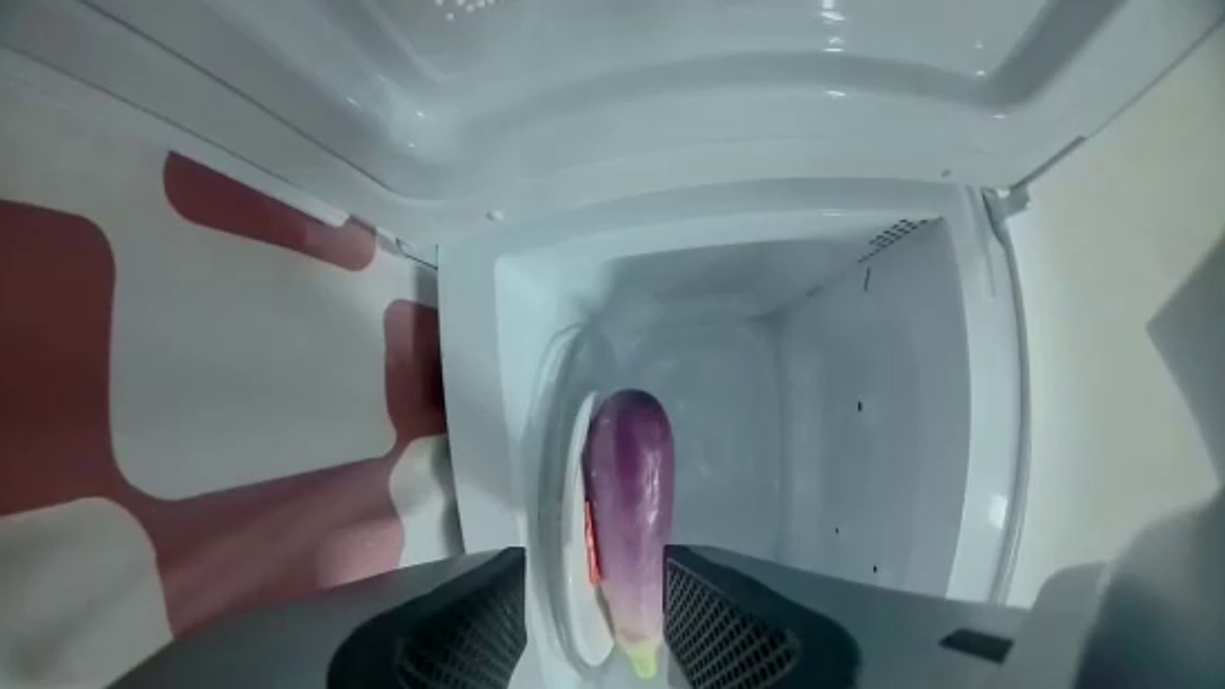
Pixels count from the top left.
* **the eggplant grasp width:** 4 centimeters.
